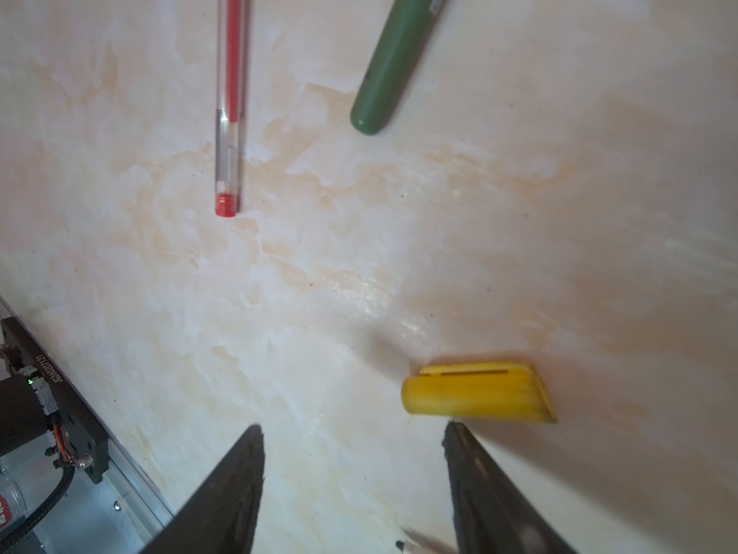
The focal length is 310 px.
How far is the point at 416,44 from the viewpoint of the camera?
80 millimetres

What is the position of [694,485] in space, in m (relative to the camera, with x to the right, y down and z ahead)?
(0.080, 0.048, 0.083)

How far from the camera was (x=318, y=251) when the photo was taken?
0.116 meters

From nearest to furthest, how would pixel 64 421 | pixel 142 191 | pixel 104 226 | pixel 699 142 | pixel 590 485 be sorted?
pixel 699 142 → pixel 590 485 → pixel 142 191 → pixel 104 226 → pixel 64 421

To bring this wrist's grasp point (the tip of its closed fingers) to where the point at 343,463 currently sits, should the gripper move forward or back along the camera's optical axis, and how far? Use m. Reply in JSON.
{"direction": "forward", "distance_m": 0.040}

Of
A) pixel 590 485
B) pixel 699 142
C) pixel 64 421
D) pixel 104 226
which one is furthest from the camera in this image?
pixel 64 421

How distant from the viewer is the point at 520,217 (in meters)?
0.084

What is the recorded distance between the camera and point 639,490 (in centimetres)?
8.9

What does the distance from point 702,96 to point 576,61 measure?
0.079 ft

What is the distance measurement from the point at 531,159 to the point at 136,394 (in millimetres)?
273

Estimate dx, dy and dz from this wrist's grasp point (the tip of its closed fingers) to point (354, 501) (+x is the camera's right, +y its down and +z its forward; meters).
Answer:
(-0.002, 0.045, 0.043)

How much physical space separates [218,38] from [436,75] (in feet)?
0.270

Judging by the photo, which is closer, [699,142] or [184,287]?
[699,142]

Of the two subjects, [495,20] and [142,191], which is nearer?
[495,20]

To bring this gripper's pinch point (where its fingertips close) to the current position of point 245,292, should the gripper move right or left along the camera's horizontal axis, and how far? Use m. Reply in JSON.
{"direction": "left", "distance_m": 0.052}

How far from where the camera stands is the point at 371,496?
0.134 meters

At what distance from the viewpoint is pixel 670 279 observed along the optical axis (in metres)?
0.075

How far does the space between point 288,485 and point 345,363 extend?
8.3cm

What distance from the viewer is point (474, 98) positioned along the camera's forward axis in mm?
82

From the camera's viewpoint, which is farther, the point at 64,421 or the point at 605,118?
the point at 64,421

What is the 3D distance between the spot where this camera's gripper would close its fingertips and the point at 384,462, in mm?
38

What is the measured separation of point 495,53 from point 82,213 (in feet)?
0.816

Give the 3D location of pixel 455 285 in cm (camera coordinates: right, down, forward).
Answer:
(2.6, 0.2, 9.6)

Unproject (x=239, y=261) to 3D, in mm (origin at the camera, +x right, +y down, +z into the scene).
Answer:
(-59, -7, 136)

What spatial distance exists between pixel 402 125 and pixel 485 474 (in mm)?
90

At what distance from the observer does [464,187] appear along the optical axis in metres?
0.088

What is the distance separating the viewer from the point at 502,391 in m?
0.090
